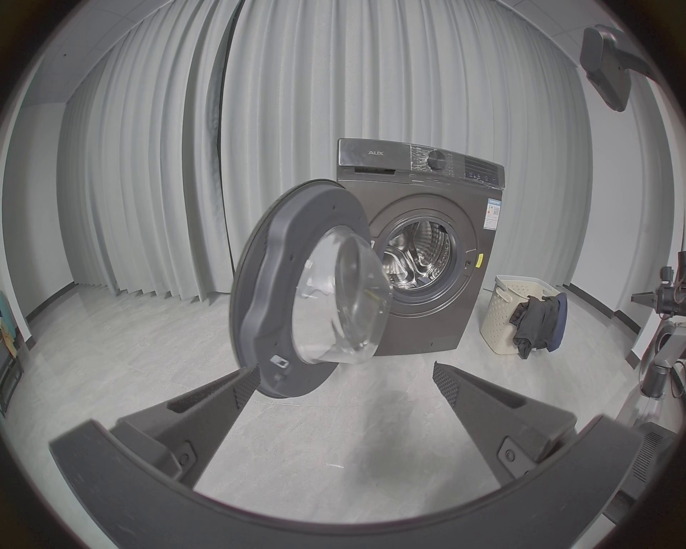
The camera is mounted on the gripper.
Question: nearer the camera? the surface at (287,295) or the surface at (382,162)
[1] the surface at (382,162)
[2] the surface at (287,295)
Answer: 2

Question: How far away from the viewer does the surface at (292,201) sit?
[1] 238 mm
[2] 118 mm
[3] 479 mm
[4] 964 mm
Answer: 1

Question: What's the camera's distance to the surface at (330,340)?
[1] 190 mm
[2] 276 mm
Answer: 2

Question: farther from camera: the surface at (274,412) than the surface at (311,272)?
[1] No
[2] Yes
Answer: 2

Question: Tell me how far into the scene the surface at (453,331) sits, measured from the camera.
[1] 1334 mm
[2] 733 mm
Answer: 2

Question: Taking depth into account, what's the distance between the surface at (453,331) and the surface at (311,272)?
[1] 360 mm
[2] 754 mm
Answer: 2

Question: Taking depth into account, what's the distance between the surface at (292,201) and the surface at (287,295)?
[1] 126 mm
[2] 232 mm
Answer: 1

